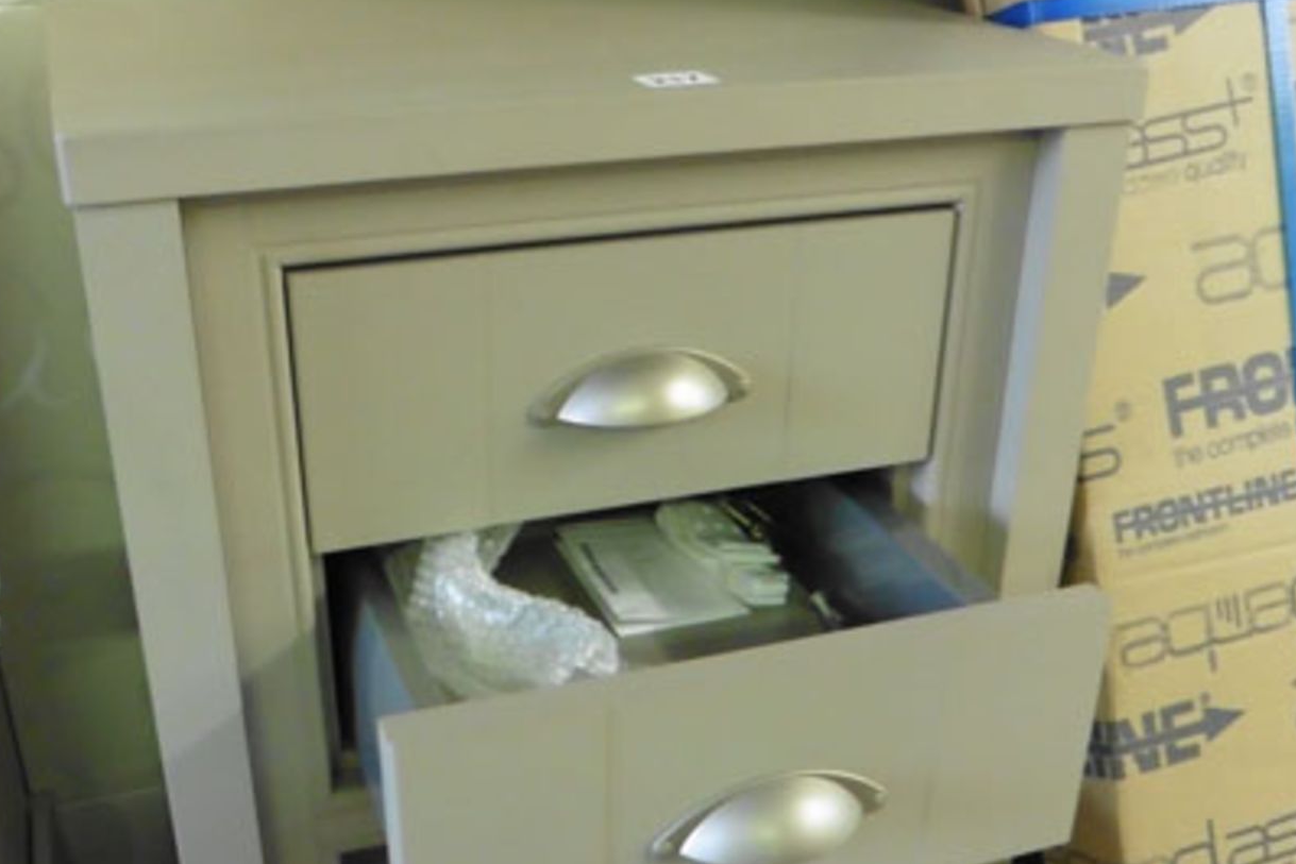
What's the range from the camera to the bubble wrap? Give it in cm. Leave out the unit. 93.8
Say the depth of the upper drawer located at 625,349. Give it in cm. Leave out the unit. 90.7
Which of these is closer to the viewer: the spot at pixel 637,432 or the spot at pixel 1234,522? spot at pixel 637,432
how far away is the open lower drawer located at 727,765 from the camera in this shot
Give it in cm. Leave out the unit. 85.6
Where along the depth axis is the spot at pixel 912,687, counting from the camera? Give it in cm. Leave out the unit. 87.0
